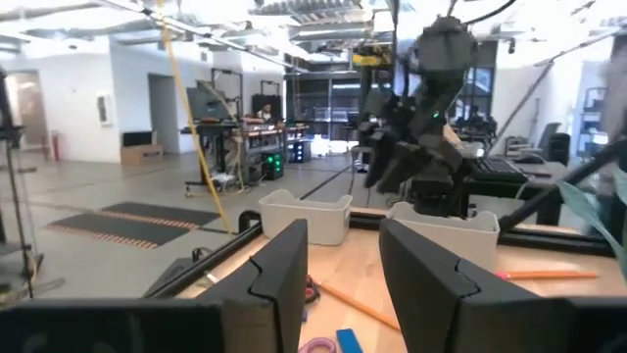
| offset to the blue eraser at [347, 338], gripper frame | right by 2.7cm; down by 25.4cm; forward by 19.5cm |
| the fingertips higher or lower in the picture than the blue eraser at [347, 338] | higher |
